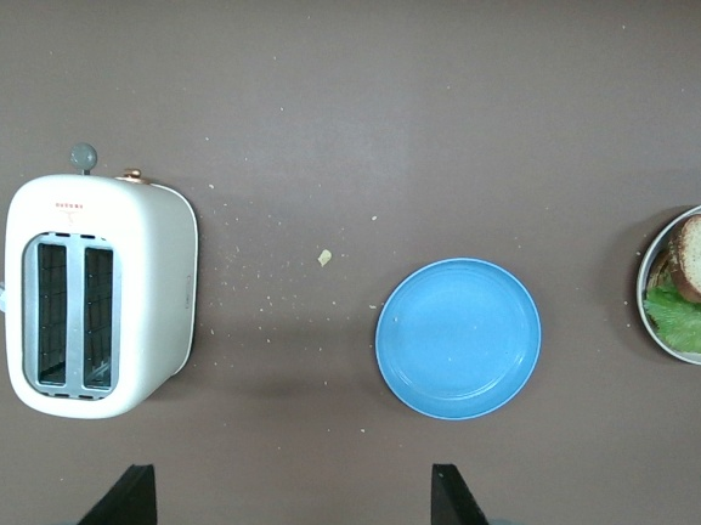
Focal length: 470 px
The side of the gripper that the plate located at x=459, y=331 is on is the right.
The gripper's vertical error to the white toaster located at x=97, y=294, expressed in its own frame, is 4 centimetres up.
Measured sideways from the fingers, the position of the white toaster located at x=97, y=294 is 20 centimetres to the left.
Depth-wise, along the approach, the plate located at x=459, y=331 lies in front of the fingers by 41 centimetres.
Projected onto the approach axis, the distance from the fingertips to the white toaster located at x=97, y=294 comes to 27 centimetres.
